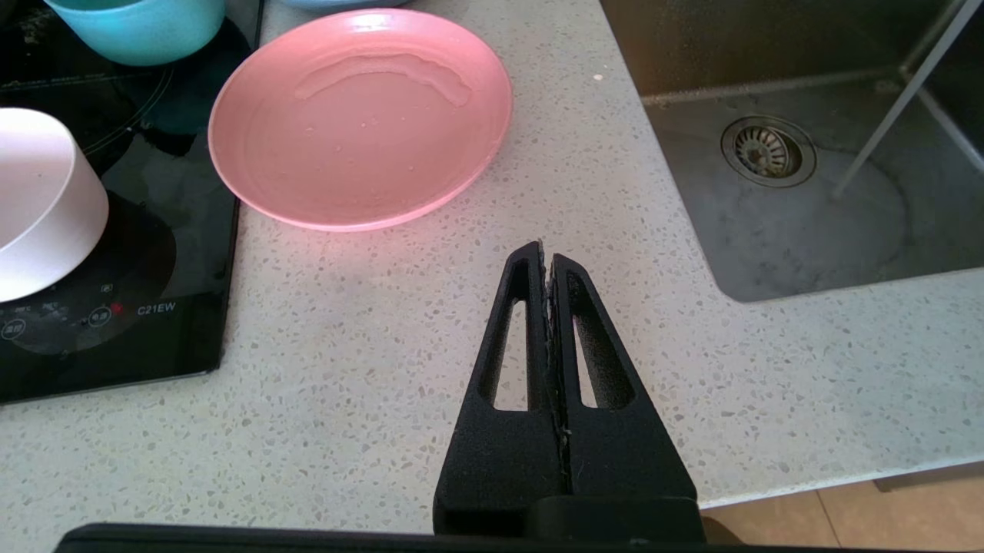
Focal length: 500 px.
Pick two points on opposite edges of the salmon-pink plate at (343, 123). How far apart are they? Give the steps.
True size ≈ 20.0 cm
Edges: (208, 146), (513, 95)
Size in pixels = √((513 − 208)² + (146 − 95)²) = 309 px
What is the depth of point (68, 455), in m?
0.259
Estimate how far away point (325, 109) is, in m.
0.370
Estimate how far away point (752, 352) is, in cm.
27.6
